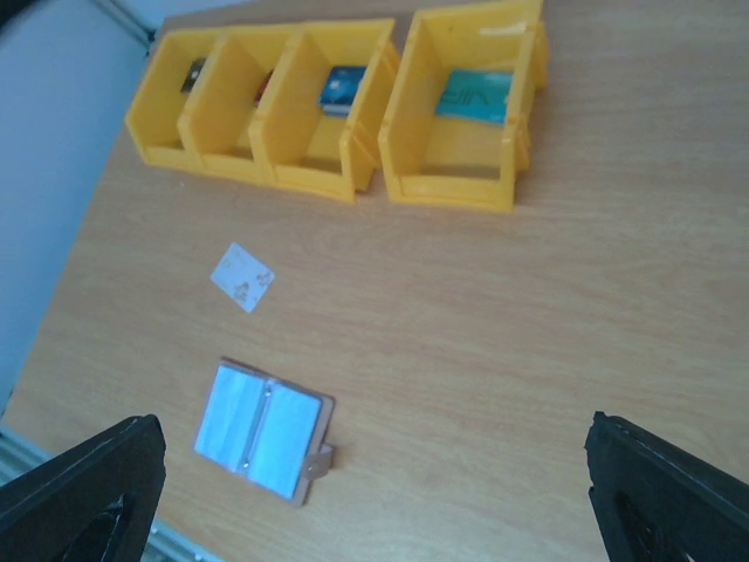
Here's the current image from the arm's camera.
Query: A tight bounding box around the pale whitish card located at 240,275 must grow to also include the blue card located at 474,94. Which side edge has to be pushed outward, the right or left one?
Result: Right
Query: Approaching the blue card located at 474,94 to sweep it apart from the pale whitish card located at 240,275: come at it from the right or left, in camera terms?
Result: Left
